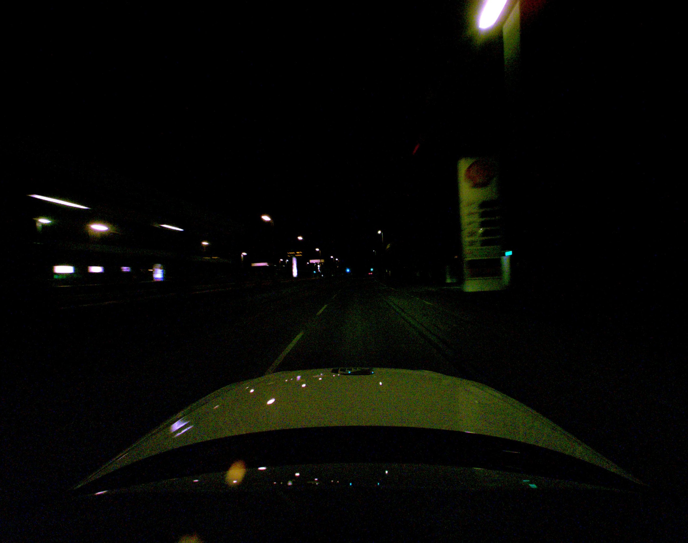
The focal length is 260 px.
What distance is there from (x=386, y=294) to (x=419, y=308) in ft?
21.0

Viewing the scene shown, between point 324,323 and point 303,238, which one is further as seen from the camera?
point 303,238

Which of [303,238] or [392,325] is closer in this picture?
[392,325]

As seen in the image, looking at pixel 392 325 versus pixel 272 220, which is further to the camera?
pixel 272 220

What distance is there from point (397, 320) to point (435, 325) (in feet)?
5.54

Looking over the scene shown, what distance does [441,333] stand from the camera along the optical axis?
18.2 feet

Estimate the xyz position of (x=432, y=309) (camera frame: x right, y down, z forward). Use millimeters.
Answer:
(2867, 1324, 8805)

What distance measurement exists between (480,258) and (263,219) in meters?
12.3

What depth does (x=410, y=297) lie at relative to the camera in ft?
42.7

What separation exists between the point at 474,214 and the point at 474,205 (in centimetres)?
37

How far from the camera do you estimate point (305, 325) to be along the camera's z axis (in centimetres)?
754

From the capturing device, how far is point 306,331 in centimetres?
684

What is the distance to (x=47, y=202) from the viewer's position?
426cm

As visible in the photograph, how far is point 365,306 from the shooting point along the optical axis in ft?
37.2

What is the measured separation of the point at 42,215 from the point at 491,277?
13253 millimetres

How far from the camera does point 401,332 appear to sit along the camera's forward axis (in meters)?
6.33

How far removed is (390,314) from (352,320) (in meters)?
1.55

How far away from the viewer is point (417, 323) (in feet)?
22.4

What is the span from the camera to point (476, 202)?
11178 millimetres

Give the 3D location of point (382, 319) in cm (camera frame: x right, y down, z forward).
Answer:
(107, 155, 826)

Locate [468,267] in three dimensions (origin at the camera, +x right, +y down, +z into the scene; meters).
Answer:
(5.19, -0.11, 11.20)

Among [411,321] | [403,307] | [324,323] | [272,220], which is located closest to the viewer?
[411,321]

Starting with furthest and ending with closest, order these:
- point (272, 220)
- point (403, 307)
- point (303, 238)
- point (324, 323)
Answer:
1. point (303, 238)
2. point (272, 220)
3. point (403, 307)
4. point (324, 323)
